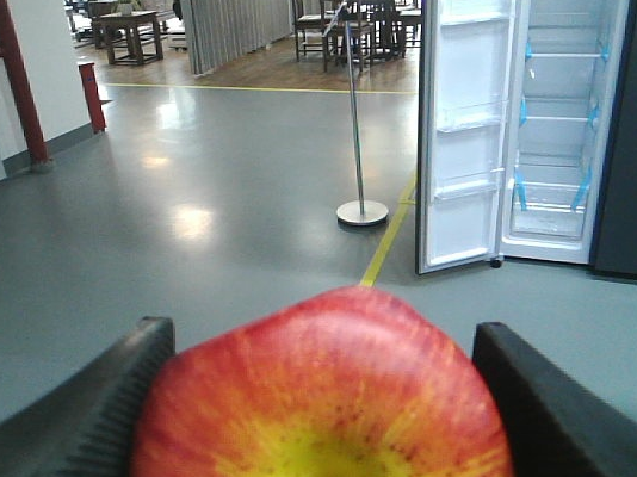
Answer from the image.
In camera coordinates, pixel (33, 332) has a depth of 7.6 feet.
The estimated depth of pixel (7, 218) from the camera is 10.8 feet.
Between pixel (4, 329) and pixel (7, 218), the distance is 3.9 feet.
The distance from the camera to pixel (477, 412) comes out to 0.3 feet.
Between pixel (434, 243) and pixel (477, 412), the distance is 7.6 feet.
Between pixel (33, 332) and pixel (447, 210), the distance is 5.5 feet.
Pixel (493, 166) has a depth from the camera of 7.5 feet.
